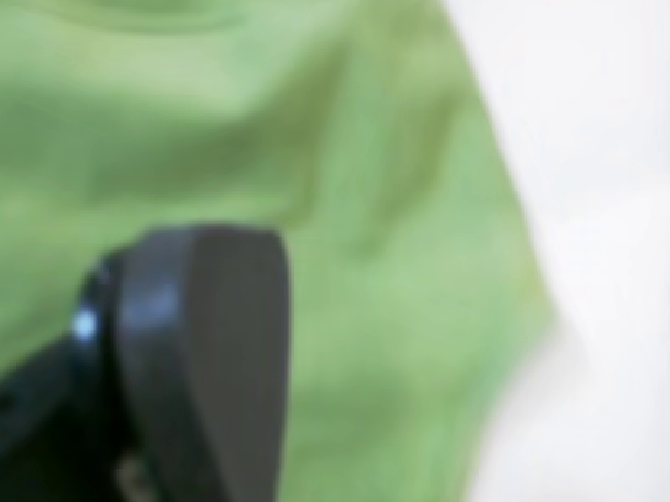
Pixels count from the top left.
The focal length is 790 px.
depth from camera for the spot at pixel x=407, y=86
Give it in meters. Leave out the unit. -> 0.206
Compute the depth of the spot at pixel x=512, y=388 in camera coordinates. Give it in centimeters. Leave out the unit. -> 19.3
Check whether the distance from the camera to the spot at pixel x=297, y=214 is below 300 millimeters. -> Yes.
